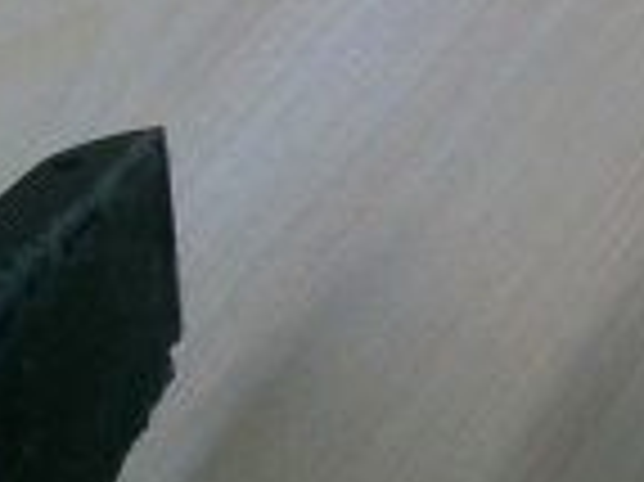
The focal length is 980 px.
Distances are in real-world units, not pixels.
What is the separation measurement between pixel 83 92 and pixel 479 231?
5.8 cm

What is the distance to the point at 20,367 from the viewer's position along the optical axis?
7.2cm

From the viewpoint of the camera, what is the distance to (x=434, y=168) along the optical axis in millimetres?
134

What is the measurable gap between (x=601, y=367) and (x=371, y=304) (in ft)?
0.10

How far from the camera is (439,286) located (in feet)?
0.42

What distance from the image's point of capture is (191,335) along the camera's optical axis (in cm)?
12.8

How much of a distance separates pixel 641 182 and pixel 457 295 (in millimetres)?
31

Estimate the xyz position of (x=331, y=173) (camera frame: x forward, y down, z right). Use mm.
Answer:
(134, -9, 2)

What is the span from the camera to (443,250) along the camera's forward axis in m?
0.13

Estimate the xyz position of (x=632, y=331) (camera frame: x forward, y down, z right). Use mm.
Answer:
(126, 12, 41)

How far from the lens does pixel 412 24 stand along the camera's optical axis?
0.14 meters

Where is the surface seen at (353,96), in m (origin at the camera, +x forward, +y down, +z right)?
(0.138, -0.020, 0.005)

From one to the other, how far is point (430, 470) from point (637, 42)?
6.9cm

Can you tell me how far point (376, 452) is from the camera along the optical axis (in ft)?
0.40

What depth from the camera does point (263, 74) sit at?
0.14 m

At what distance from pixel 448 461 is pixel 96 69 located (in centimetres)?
7.1

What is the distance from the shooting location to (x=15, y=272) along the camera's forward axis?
0.236 ft
